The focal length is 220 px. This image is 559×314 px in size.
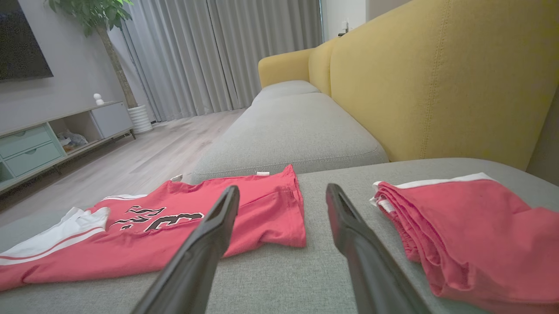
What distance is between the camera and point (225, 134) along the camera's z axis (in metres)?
0.826

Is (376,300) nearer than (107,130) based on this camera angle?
Yes

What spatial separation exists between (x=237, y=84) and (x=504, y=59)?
350.8 cm

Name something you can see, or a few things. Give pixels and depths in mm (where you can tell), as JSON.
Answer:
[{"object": "yellow backrest", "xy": [437, 87], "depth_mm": 441}, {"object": "low cabinet", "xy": [30, 148]}]

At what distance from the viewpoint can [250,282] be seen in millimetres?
199

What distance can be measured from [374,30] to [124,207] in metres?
0.864

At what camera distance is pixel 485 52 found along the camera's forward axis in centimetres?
38.9

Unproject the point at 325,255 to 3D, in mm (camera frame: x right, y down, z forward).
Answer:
(46, 81, 213)

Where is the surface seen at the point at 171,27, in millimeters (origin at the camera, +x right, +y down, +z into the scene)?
(-1604, -2197, 3127)

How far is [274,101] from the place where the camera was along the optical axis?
4.137 ft

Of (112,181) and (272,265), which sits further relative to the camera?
(112,181)

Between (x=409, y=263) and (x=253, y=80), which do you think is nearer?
(x=409, y=263)

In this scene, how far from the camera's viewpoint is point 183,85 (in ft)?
11.485

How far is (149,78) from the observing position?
345.5 cm

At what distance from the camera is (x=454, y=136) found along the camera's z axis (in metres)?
0.470

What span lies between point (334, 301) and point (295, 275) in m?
0.040

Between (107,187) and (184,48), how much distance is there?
2.705m

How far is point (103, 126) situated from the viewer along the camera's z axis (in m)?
2.298
